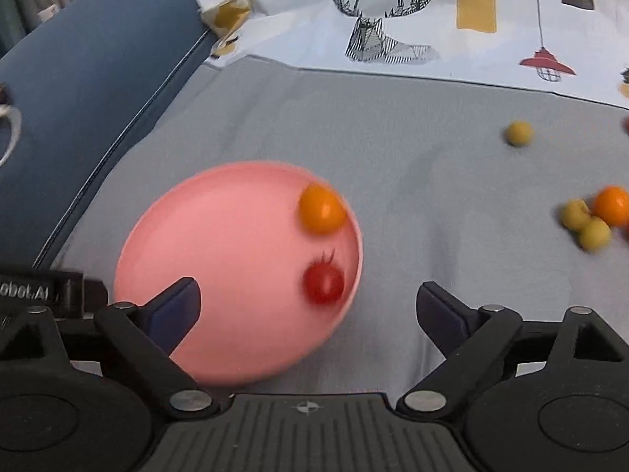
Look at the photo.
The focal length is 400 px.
Q: If a sideways scanning beam hits the orange at pixel (x=612, y=203) after the red cherry tomato at pixel (x=323, y=278), is it travelling toward the left or right?
A: right
Q: If a printer prints this photo starting from its bottom edge, which of the fruit at pixel (x=320, y=206) or the red cherry tomato at pixel (x=323, y=278) gets printed first?
A: the red cherry tomato
Q: For an observer opposite the camera and looking at it, does the orange at pixel (x=612, y=203) appear to the right of the fruit at pixel (x=320, y=206)?
A: no
Q: When handing tools across in bottom-to-top image order, which of the fruit at pixel (x=320, y=206) or the red cherry tomato at pixel (x=323, y=278) passes over first?
A: the red cherry tomato
